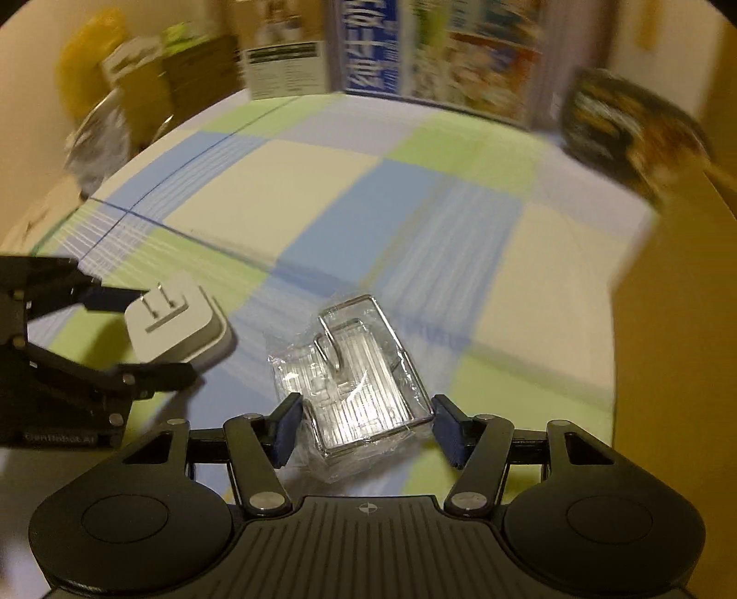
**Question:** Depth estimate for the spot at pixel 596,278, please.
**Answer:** Approx. 0.224 metres

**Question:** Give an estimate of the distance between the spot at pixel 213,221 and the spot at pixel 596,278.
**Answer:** Approx. 0.320 metres

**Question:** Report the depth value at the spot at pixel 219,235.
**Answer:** Approx. 0.258 metres

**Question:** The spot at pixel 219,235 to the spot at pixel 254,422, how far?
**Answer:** Approx. 0.210 metres

